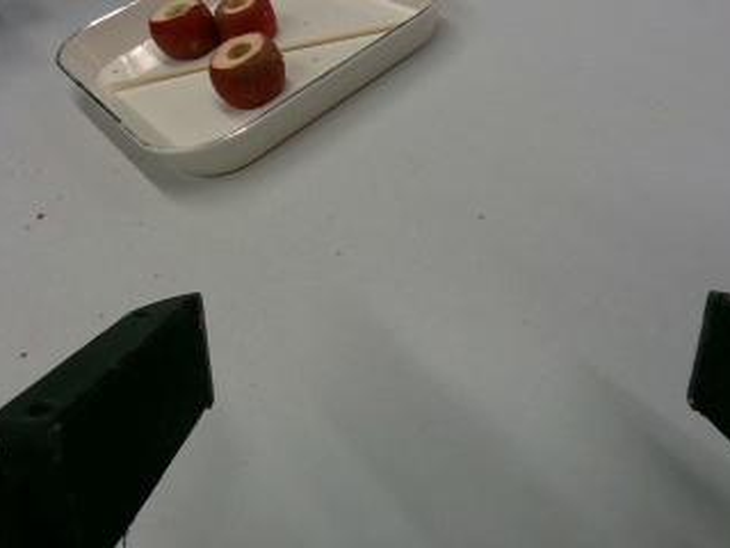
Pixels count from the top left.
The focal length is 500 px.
<question>What's the front-to-back distance from the surface at [361, 295] to the surface at [286, 94], relative to the camera?
1. 0.068m 2. 0.047m 3. 0.023m 4. 0.033m</question>
<answer>1. 0.068m</answer>
<question>What's the front-to-back distance from the surface at [341, 441] to the surface at [416, 236], relative to the camera?
1. 0.035m 2. 0.018m</question>
<answer>1. 0.035m</answer>
<question>What's the front-to-back distance from the surface at [338, 425] to the surface at [468, 176], relative to the camera?
1. 0.042m 2. 0.024m 3. 0.075m 4. 0.013m</question>
<answer>1. 0.042m</answer>
<question>Range to the surface at [363, 53]?
1. 0.195m 2. 0.097m</question>
<answer>1. 0.195m</answer>
<question>Estimate the true distance between the surface at [468, 176] and the surface at [338, 425].
1. 0.060m 2. 0.093m</question>
<answer>2. 0.093m</answer>
<question>How far apart are the surface at [361, 295] and the surface at [363, 53] in real space, point to point?
1. 0.191m 2. 0.641m 3. 0.350m 4. 0.104m</question>
<answer>4. 0.104m</answer>
<question>Give me the direct distance from the surface at [286, 94] to the surface at [341, 441].
1. 0.084m 2. 0.154m</question>
<answer>2. 0.154m</answer>
